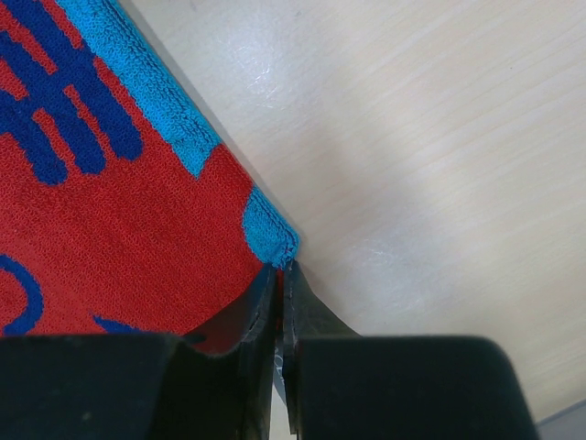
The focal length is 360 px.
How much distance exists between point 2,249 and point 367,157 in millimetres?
150

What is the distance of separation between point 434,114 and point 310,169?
0.052 m

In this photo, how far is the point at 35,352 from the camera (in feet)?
0.108

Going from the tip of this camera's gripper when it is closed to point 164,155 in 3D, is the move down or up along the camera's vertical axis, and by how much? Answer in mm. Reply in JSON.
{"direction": "up", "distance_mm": 45}

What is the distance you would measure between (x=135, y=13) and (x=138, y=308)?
0.372 ft

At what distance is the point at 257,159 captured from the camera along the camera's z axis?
14.3 cm

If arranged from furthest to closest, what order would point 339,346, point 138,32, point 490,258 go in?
point 490,258
point 138,32
point 339,346

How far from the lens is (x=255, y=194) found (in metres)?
0.142

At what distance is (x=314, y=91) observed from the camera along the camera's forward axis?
137 mm

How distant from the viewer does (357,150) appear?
0.142 metres

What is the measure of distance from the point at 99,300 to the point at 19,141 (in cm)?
6.8

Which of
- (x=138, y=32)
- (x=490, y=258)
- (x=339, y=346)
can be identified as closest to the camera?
(x=339, y=346)

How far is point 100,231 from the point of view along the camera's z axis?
142 millimetres

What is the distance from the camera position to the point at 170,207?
141 millimetres

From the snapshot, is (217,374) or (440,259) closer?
(217,374)

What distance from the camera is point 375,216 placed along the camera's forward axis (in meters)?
0.147

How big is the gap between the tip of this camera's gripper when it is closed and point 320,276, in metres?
0.017

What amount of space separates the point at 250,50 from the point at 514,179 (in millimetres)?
114

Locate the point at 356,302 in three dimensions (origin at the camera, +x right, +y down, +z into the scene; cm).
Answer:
(2.7, 3.5, 15.6)

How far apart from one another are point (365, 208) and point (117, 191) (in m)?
0.098

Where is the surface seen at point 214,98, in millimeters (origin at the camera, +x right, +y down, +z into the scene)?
(-31, -47, 138)

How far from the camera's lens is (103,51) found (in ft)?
0.420

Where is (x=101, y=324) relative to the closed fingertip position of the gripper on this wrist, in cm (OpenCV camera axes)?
(-7.6, 2.3, 0.2)

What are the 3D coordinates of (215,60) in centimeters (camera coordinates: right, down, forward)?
(-3.0, -6.1, 13.5)

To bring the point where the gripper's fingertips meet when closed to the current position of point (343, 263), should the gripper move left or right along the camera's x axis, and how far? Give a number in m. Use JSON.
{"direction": "right", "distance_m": 0.026}

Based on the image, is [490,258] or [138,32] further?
[490,258]

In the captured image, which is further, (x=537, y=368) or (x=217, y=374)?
(x=537, y=368)
